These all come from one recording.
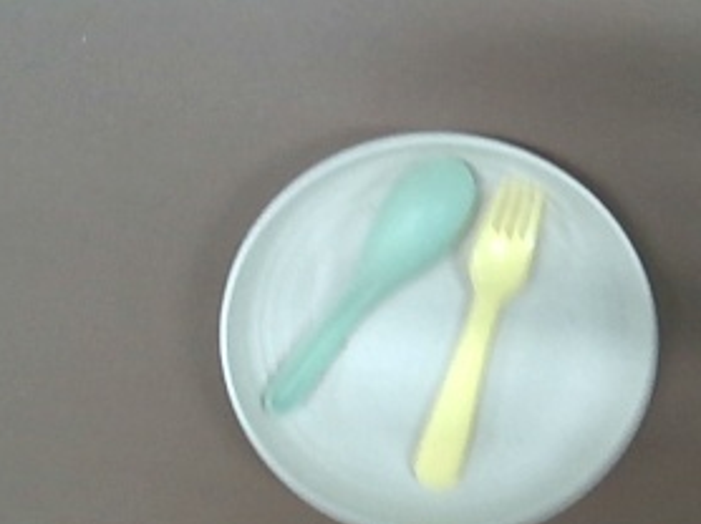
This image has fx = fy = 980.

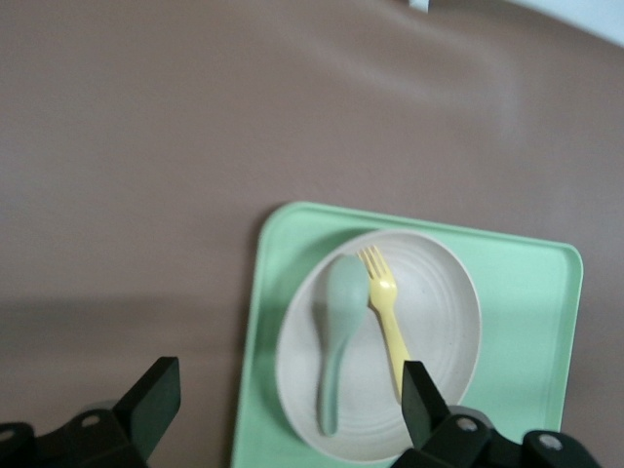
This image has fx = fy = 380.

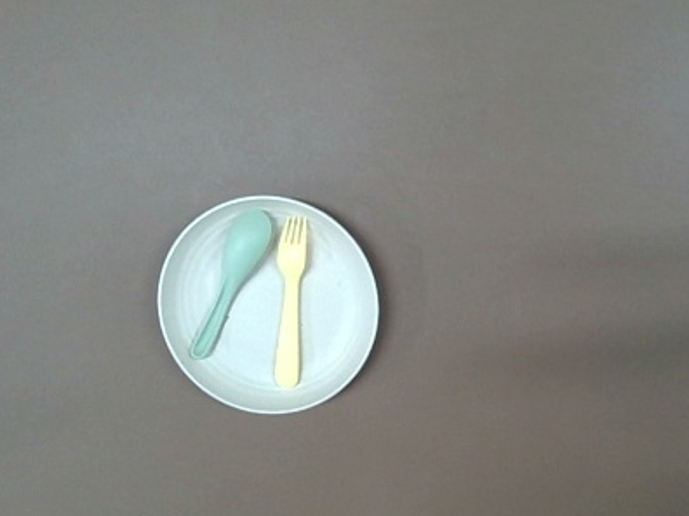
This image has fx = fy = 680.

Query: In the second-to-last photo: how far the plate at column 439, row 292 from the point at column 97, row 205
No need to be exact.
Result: 275 millimetres
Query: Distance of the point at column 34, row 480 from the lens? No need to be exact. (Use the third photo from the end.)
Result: 518 millimetres
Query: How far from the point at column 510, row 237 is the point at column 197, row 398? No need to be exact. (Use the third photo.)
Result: 334 millimetres
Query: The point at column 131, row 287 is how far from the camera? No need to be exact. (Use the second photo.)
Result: 260 millimetres
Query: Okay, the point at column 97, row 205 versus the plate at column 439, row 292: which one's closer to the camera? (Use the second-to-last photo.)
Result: The point at column 97, row 205
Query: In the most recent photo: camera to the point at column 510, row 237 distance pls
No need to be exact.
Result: 602 millimetres
